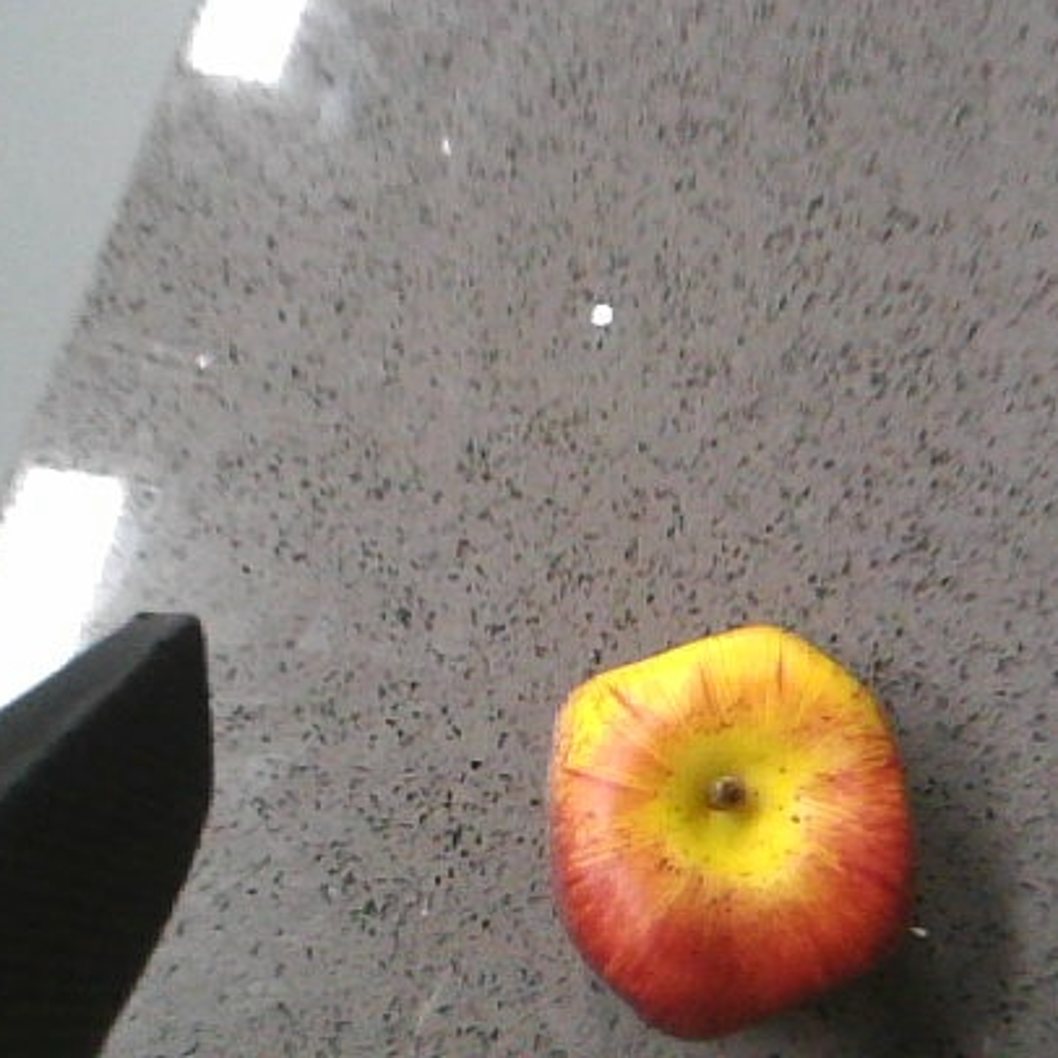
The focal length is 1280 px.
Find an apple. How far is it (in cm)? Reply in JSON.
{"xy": [730, 822], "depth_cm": 21.8}
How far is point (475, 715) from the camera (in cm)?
28.1
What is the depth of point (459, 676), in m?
0.28
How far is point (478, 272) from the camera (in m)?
0.33
